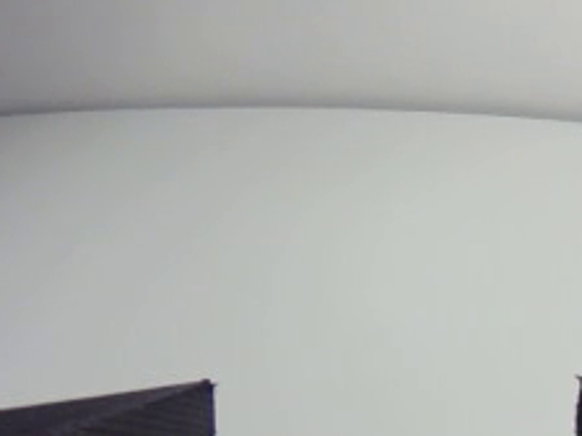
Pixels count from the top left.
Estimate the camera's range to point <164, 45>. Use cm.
79 centimeters
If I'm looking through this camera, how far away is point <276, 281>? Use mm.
465 millimeters
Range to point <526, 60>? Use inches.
26 inches
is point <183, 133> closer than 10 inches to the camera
no
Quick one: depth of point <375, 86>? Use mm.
743 millimeters
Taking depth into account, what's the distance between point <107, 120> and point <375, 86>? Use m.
0.38 meters
